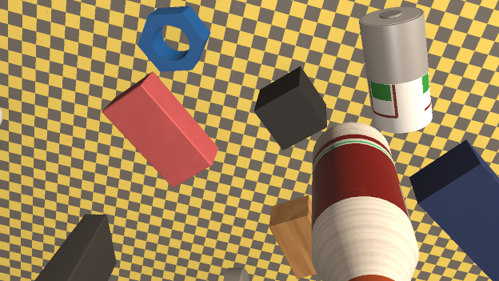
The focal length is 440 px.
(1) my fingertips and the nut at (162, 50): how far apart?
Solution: 0.179 metres
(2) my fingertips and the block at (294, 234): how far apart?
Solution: 0.190 metres
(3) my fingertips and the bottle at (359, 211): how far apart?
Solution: 0.098 metres
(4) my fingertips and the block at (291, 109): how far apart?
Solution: 0.139 metres
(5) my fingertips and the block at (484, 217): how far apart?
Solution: 0.198 metres
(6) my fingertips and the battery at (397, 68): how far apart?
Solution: 0.136 metres
